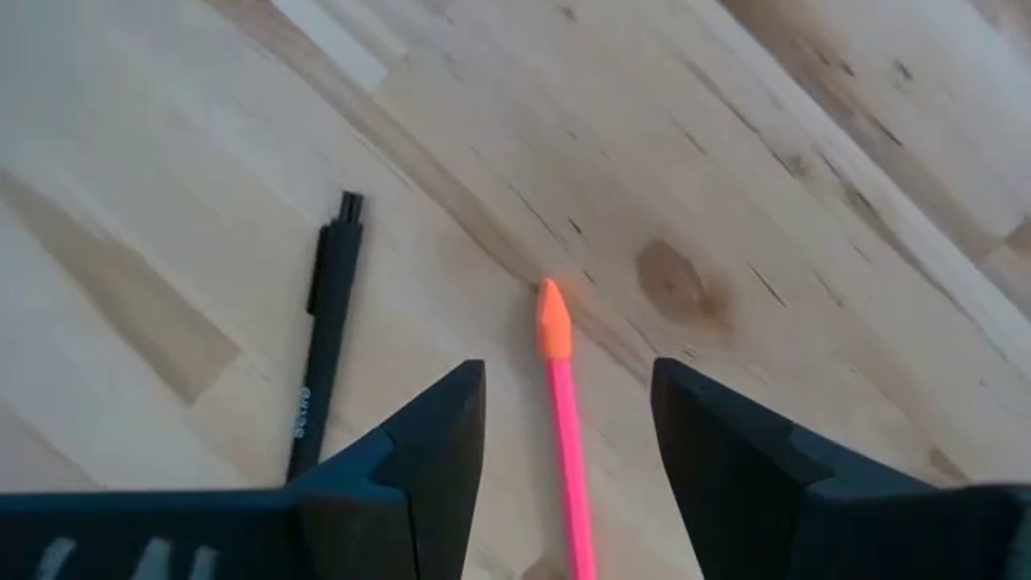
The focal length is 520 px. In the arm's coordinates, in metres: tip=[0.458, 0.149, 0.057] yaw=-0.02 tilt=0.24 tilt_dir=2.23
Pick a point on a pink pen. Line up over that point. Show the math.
Pink pen: at (553, 314)
Where the gripper would land: (586, 318)
Gap right in the picture ≈ -0.010 m
Gap up in the picture ≈ 0.002 m
Picture right, in the arm's axes = (cos(yaw), sin(yaw)) = (cos(-0.02), sin(-0.02)) = (1.000, -0.020)
Picture up, in the arm's axes = (-sin(yaw), cos(yaw)) = (0.020, 1.000)
Move = gap right * picture right + gap up * picture up = -0.010 * (1.000, -0.020) + 0.002 * (0.020, 1.000) = (-0.010, 0.002) m
New position = tip + move = (0.458, 0.149) + (-0.010, 0.002) = (0.448, 0.151) m
Distance to move = sqrt((-0.010)^2 + 0.002^2) = 0.010 m
Lined up before the move (within 0.02 m)? 0.010 < 0.02, so yes
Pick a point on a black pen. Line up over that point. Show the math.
Black pen: at (339, 234)
Where the gripper would land: (586, 318)
Gap right in the picture ≈ -0.078 m
Gap up in the picture ≈ 0.025 m
Picture right, in the arm's axes = (cos(yaw), sin(yaw)) = (cos(-0.02), sin(-0.02)) = (1.000, -0.020)
Picture up, in the arm's axes = (-sin(yaw), cos(yaw)) = (0.020, 1.000)
Move = gap right * picture right + gap up * picture up = -0.078 * (1.000, -0.020) + 0.025 * (0.020, 1.000) = (-0.077, 0.027) m
New position = tip + move = (0.458, 0.149) + (-0.077, 0.027) = (0.381, 0.176) m
Distance to move = sqrt((-0.077)^2 + 0.027^2) = 0.082 m
Lined up before the move (within 0.02 m)? 0.082 >= 0.02, so no
